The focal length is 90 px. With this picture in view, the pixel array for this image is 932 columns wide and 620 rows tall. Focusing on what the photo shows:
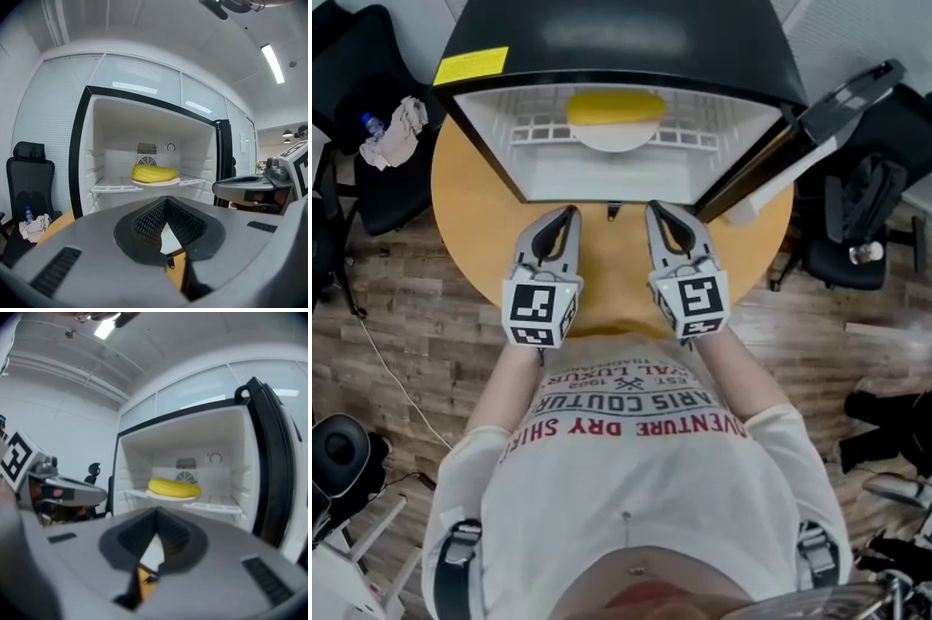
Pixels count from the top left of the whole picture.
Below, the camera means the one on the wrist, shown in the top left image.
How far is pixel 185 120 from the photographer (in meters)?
0.23

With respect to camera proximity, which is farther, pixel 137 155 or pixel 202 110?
pixel 202 110

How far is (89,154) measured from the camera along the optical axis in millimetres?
169

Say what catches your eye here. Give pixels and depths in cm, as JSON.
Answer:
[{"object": "corn", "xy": [153, 174], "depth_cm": 23.7}]

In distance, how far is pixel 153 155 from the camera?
38.8 cm

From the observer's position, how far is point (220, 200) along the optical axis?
22.7 cm

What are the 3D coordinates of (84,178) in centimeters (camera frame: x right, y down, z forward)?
(-12.7, 4.5, 14.4)

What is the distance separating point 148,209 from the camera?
7.6cm

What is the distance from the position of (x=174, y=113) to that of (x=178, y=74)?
1360 millimetres

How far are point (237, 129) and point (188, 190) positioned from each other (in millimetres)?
2055

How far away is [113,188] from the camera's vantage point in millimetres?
200

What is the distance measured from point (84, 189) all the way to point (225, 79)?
2.93 metres

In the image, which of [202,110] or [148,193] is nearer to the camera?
[148,193]

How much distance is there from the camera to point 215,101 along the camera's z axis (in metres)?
1.23

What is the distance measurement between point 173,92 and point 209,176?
111.1 centimetres

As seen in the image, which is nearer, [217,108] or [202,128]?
[202,128]

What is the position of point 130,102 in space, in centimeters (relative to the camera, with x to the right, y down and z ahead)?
(-5.0, -10.4, 16.8)

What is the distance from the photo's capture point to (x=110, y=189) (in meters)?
0.19
